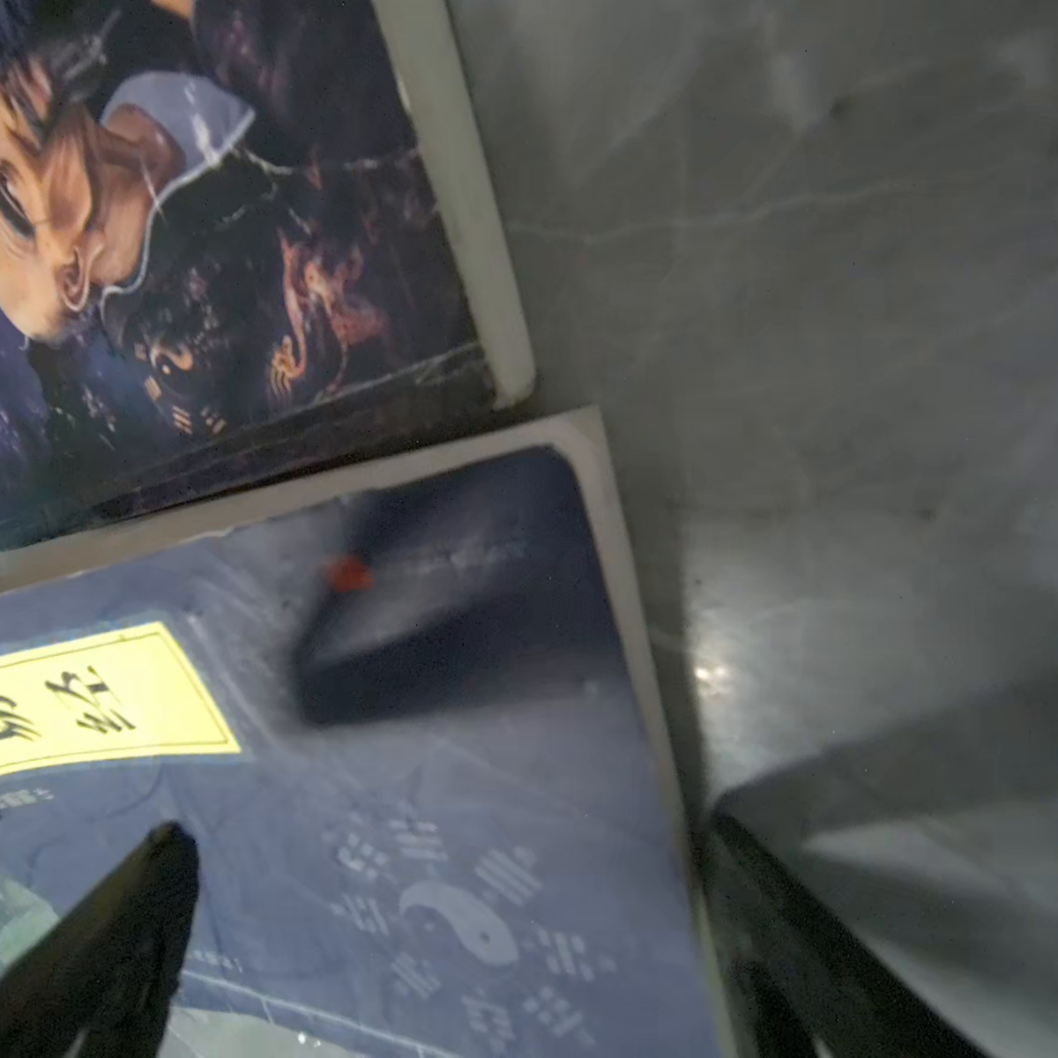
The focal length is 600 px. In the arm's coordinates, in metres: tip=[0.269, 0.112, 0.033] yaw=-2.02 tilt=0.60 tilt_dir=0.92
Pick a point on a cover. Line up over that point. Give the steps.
Cover: pixel (84, 222)
Where the gripper would land: (445, 837)
Gap right in the image: about -0.073 m
Gap up in the image: about 0.088 m
Image right, in the arm's axes = (cos(yaw), sin(yaw)) = (cos(-2.02), sin(-2.02)) = (-0.434, -0.901)
Image up, in the arm's axes = (-sin(yaw), cos(yaw)) = (0.901, -0.434)
Move = gap right * image right + gap up * image up = -0.073 * (-0.434, -0.901) + 0.088 * (0.901, -0.434) = (0.111, 0.028) m
New position = tip + move = (0.269, 0.112) + (0.111, 0.028) = (0.380, 0.140) m
Length of the move = sqrt(0.111^2 + 0.028^2) = 0.114 m
Lined up before moving (within 0.02 m)? 0.114 >= 0.02, so no
